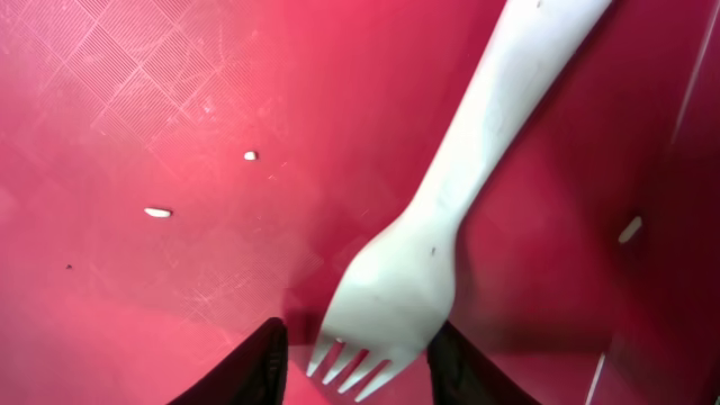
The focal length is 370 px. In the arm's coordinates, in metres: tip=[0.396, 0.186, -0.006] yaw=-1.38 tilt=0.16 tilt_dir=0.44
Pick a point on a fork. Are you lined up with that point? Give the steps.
Fork: at (450, 226)
Spot straight below the gripper: (355, 335)
Error right in the image ≈ 0.022 m
Error up in the image ≈ 0.033 m
Image right, in the arm's axes = (cos(yaw), sin(yaw)) = (cos(-1.38), sin(-1.38)) = (0.190, -0.982)
Image up, in the arm's axes = (-sin(yaw), cos(yaw)) = (0.982, 0.190)
Move = error right × image right + error up × image up = 0.022 × (0.190, -0.982) + 0.033 × (0.982, 0.190) = (0.037, -0.015) m
New position = tip + move = (0.396, 0.186) + (0.037, -0.015) = (0.433, 0.171) m
Distance to move = √(0.037² + (-0.015)²) = 0.040 m
Lined up (within 0.02 m)? 0.040 ≥ 0.02, so no
